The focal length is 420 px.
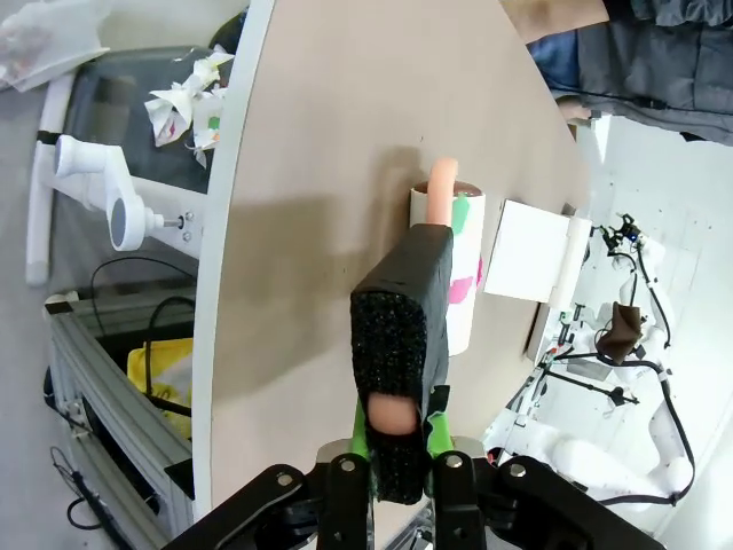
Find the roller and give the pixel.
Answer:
(458, 258)

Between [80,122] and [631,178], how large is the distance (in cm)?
398.5

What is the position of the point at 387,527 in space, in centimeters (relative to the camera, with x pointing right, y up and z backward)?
(2.6, -29.4, -43.6)

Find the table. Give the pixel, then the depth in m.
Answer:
(309, 206), 0.184 m

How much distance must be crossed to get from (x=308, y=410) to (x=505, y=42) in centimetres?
33.8

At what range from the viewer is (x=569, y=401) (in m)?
3.591

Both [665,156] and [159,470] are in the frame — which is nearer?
[159,470]

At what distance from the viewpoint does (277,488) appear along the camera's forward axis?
0.088 metres

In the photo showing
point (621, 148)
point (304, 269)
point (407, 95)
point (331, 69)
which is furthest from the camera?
point (621, 148)

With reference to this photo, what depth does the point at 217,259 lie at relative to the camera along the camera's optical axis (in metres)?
0.154

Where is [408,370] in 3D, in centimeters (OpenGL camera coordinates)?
(1.0, -2.2, -10.0)

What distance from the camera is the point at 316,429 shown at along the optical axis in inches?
9.60

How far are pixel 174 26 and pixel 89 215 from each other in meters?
0.484

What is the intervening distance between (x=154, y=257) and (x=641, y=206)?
3797 millimetres

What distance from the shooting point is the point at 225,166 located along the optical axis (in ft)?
0.487

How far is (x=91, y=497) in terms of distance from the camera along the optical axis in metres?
0.624

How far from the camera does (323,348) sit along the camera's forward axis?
0.738 ft

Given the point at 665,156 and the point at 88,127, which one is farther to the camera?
the point at 665,156

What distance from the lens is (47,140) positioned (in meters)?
0.645
